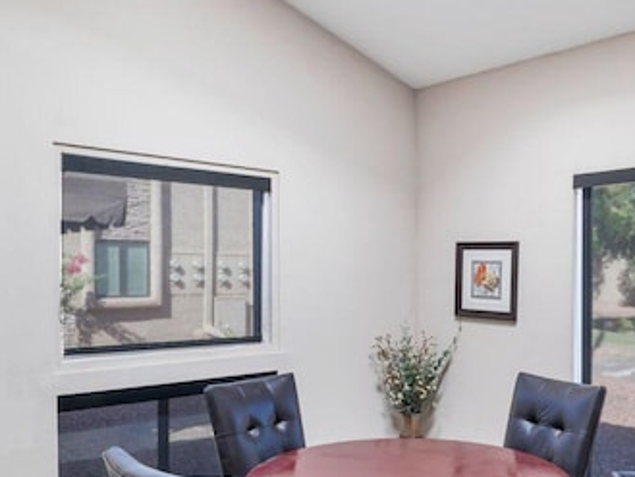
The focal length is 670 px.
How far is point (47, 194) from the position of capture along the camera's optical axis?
125 inches

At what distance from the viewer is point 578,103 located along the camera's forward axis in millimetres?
3596

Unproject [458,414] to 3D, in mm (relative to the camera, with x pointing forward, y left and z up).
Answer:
(4193, -922, -1147)

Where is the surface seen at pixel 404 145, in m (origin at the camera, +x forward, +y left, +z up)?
(4.55, -0.60, 0.62)

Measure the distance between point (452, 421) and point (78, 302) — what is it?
238cm

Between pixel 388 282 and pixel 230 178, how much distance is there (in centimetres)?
129

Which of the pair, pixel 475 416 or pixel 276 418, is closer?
pixel 276 418

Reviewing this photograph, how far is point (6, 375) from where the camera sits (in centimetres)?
301

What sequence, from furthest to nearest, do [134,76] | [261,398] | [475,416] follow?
[475,416] → [134,76] → [261,398]

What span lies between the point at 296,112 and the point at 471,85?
1141 mm

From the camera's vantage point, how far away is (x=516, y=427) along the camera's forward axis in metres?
2.83

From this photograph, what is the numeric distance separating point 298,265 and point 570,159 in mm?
1671

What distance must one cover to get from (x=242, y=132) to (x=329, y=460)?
6.38 ft

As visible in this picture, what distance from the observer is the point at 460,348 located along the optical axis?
420cm

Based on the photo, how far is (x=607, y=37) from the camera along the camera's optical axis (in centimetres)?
345

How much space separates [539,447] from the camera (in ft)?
8.79

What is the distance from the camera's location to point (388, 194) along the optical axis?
4.44 metres

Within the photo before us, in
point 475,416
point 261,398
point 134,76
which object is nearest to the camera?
point 261,398

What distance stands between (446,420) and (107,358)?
2.17 metres

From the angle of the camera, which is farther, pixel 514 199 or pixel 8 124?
pixel 514 199

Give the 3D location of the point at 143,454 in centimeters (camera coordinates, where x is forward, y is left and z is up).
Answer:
(342, 87, -110)

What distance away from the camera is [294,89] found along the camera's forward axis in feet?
13.2
